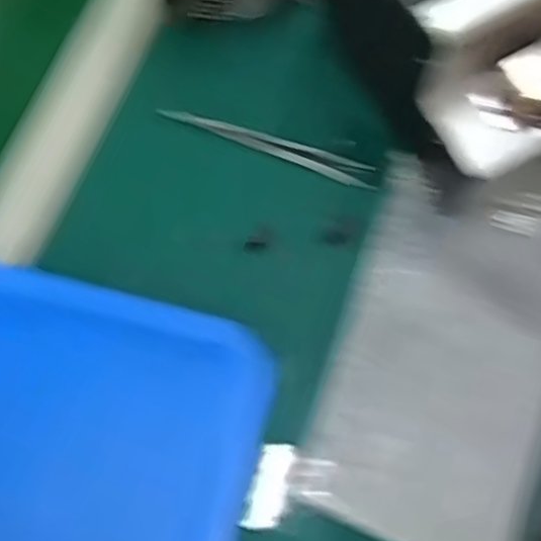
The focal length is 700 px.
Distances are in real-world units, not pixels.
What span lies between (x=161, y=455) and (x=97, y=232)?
14.9 cm

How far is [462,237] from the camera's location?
458 mm

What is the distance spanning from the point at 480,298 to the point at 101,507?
0.267 m

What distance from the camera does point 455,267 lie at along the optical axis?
1.474 ft

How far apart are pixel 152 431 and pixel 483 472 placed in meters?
0.206

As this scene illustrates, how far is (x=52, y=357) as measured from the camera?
1.541 feet

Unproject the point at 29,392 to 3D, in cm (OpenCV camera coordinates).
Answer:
(-15.1, 7.4, 46.5)

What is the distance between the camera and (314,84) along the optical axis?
1.621 feet

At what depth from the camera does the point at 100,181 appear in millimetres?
475

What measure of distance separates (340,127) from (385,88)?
4.8 cm

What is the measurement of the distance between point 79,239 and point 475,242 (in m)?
0.260

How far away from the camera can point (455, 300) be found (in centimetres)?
44.5

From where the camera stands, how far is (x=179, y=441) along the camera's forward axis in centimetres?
48.0

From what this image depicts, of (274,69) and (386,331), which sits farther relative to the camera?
(274,69)

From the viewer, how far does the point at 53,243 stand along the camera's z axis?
469 millimetres

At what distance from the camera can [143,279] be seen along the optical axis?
1.558ft

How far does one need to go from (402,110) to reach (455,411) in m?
0.204

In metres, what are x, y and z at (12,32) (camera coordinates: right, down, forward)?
(-0.273, -0.251, 0.713)

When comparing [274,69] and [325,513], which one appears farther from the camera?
[274,69]

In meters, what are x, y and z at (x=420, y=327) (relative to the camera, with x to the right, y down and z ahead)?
(0.093, 0.032, 0.445)
